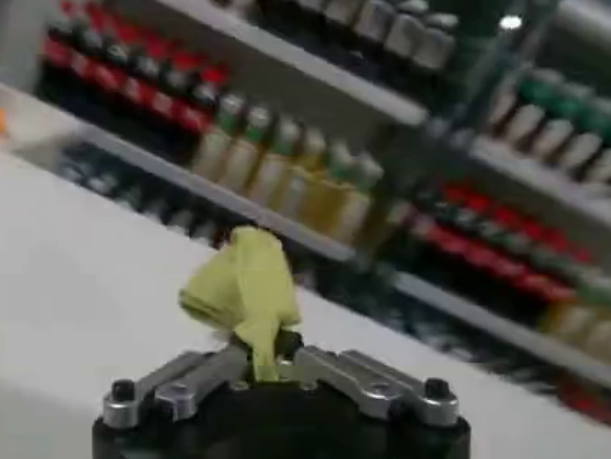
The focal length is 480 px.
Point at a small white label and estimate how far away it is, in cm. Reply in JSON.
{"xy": [217, 139], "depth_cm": 111.2}
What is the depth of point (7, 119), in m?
0.729
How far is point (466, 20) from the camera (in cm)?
108.7
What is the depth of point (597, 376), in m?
1.180
